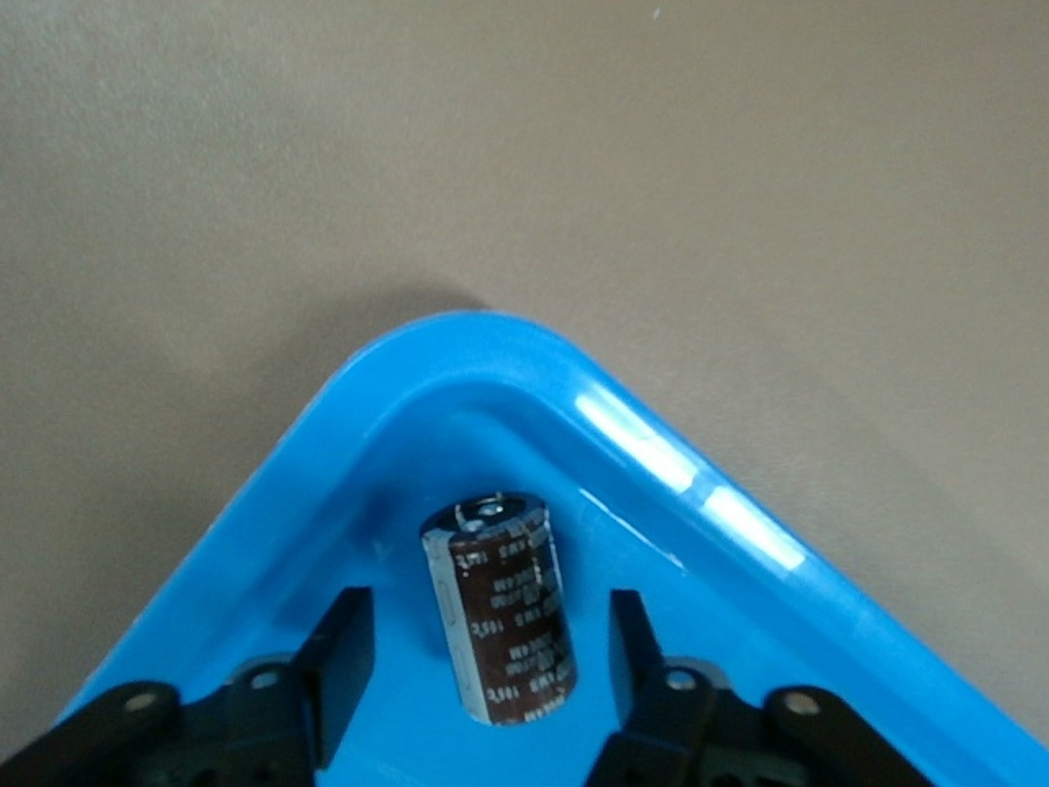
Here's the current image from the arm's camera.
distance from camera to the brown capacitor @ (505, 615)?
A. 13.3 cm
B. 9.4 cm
A. 13.3 cm
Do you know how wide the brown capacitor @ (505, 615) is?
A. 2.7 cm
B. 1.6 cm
A. 2.7 cm
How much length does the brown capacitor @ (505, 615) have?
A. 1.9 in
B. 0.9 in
A. 1.9 in
